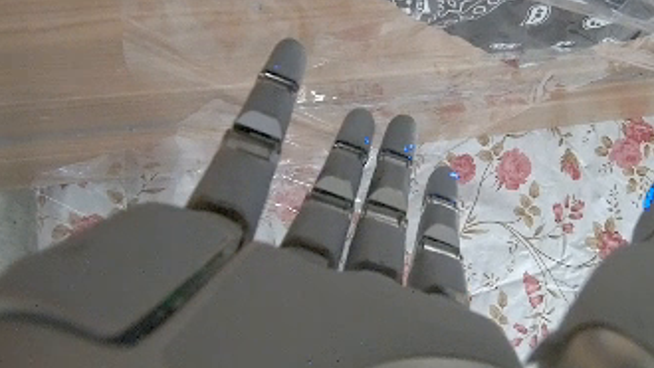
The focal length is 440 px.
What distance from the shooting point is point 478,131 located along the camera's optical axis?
67.5 centimetres

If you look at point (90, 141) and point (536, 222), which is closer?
point (90, 141)

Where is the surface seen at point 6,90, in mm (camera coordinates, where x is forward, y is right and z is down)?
(342, -206, -59)

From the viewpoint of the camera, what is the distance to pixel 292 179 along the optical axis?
29.47 inches

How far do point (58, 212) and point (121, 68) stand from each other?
20.33 inches

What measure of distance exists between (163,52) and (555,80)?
36.2cm

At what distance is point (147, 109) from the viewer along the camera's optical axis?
0.409 meters

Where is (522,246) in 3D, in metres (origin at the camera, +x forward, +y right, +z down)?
(0.701, 0.333, 0.099)

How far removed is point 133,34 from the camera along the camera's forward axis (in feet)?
0.899

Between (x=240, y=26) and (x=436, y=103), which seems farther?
(x=436, y=103)

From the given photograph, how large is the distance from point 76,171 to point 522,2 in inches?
22.61

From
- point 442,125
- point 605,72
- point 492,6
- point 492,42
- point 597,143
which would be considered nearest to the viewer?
point 492,6

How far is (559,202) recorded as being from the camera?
0.691m

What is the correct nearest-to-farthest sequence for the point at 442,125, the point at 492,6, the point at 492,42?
the point at 492,6 < the point at 492,42 < the point at 442,125

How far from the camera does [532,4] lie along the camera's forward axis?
0.820ft

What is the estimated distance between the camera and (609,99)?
541mm

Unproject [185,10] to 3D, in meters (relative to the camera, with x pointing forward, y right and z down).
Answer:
(0.250, -0.071, -0.085)

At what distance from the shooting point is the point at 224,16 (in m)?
0.258

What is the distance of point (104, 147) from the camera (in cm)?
52.7

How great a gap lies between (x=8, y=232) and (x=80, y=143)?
0.423 meters

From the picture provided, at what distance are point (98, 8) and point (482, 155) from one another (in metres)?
0.603

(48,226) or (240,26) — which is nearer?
(240,26)

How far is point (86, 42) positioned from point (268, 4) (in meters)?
0.109
